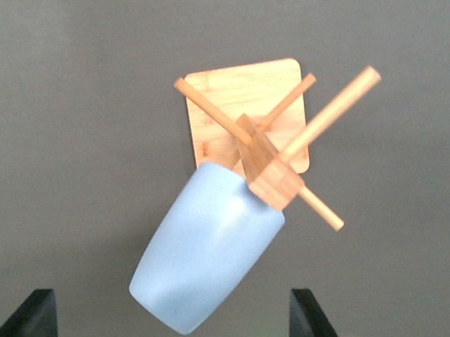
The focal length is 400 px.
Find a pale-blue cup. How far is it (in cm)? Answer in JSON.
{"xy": [216, 228], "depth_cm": 25.6}
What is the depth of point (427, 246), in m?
0.594
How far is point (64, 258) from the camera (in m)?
0.634
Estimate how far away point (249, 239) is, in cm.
25.7
